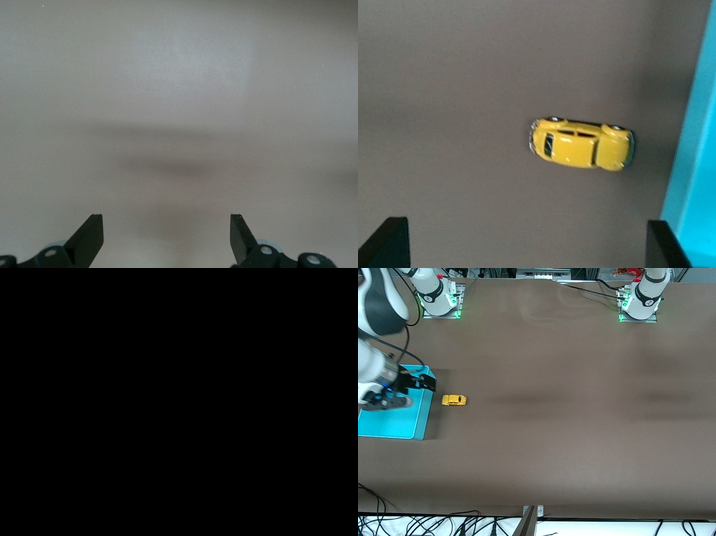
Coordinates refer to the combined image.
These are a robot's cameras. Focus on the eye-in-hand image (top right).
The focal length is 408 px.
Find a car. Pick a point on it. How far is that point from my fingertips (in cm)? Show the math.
Where the fingertips would meet: pixel (530, 229), depth ~ 16.4 cm
Car: pixel (581, 144), depth ~ 42.3 cm
Forward = object depth - fingertip depth = 42.3 - 16.4 = 25.9 cm
Right of the fingertips ~ 3.5 cm
Down from the fingertips ~ 0.6 cm
Distance = sqrt(forward**2 + right**2 + down**2) = sqrt(25.9**2 + 3.5**2 + 0.6**2) = 26.1 cm
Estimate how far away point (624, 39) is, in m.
0.431
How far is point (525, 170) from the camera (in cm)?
47.4
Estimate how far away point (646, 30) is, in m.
0.427
